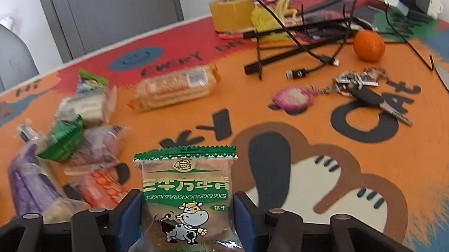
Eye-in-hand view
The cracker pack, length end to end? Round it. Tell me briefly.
Probably 10 centimeters.
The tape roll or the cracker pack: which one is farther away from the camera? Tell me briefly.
The tape roll is further.
